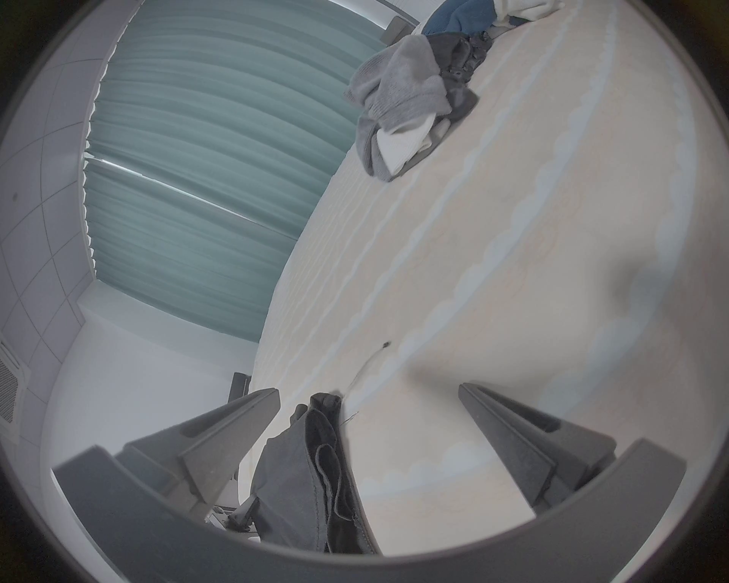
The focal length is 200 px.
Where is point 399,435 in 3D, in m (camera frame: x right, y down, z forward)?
(0.023, 0.095, 0.112)

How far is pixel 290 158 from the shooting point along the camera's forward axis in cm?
117.0

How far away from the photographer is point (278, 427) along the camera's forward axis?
32.6cm

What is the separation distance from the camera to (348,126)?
1.095m

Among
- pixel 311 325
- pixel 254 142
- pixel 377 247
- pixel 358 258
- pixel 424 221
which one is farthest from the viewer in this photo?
pixel 254 142

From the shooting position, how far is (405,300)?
0.157m

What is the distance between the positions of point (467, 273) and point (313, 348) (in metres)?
0.254

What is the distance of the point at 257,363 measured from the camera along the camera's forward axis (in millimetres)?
925

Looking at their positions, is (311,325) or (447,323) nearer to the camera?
(447,323)

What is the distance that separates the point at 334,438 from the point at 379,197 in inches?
12.27

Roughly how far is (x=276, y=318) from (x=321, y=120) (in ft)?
4.204

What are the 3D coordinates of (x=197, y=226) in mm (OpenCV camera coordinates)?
(-1423, -558, 1318)

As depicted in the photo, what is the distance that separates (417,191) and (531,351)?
18.6cm

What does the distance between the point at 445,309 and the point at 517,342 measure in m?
0.050

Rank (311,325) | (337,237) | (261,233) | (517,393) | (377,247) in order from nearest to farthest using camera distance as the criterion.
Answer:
(517,393)
(377,247)
(311,325)
(337,237)
(261,233)

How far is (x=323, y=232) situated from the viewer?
0.574 meters

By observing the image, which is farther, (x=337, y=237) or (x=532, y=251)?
(x=337, y=237)

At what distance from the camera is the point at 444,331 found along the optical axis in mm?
116

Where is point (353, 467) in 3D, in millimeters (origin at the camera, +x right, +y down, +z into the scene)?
(-9, 144, 130)

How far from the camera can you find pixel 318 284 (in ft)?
1.308

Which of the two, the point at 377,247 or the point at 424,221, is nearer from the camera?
the point at 424,221

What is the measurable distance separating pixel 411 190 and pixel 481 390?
20.8 cm

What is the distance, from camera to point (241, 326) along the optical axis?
2157 millimetres
